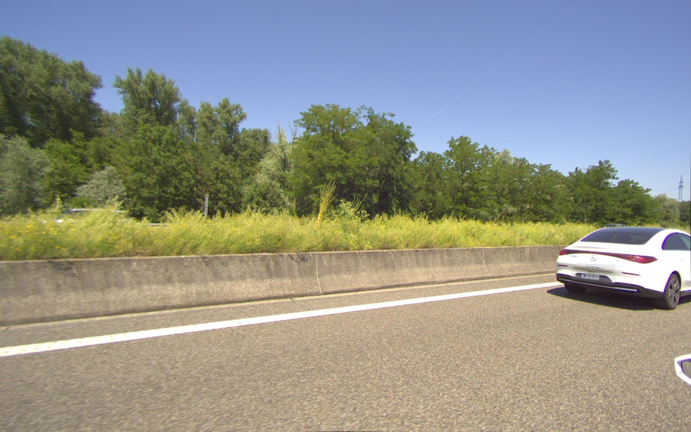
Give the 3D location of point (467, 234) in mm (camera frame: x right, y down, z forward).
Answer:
(3698, 460, 10958)

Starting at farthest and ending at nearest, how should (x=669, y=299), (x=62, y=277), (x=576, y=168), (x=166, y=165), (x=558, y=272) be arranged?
(x=576, y=168), (x=166, y=165), (x=669, y=299), (x=62, y=277), (x=558, y=272)

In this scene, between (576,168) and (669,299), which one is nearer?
(669,299)

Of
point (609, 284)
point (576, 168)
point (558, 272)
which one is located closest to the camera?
point (558, 272)

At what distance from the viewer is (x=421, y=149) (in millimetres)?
44257

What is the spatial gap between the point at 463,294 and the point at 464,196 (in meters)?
40.6

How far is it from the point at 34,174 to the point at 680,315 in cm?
4181

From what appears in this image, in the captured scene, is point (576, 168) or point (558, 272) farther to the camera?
point (576, 168)

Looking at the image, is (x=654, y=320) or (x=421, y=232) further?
(x=421, y=232)

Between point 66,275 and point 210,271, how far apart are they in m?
2.01

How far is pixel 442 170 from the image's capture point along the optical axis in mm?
41194

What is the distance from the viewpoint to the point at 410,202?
4156 centimetres

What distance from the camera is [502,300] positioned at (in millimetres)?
6595

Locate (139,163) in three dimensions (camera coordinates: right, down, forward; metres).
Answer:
(-25.57, -6.42, 43.32)

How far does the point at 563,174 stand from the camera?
211 ft

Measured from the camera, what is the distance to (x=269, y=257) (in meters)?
6.77

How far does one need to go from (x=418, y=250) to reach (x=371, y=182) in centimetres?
2695

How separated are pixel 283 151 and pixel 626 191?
69.2m

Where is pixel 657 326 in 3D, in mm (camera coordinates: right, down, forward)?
(4512, 1516, 5169)

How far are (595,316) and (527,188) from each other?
5266 cm

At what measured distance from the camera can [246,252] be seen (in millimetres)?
6621

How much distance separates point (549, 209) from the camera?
167ft

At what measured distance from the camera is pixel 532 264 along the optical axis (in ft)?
15.0
